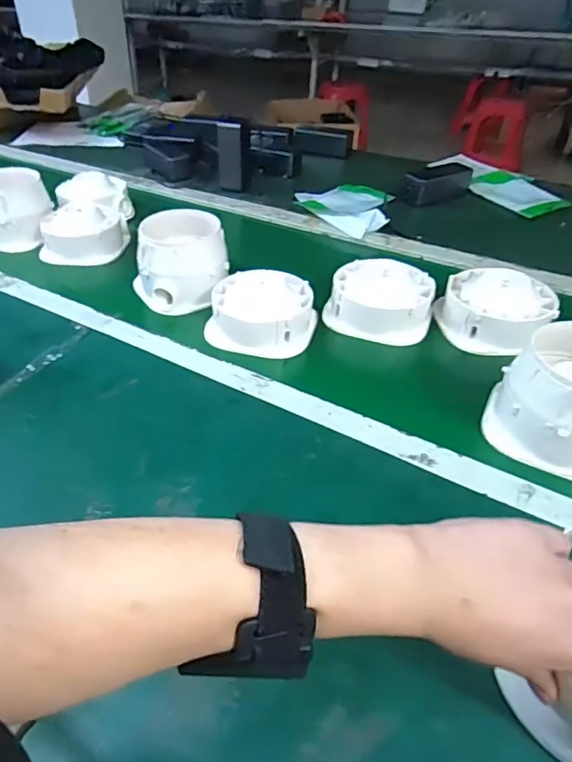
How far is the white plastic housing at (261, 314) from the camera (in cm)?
67.5
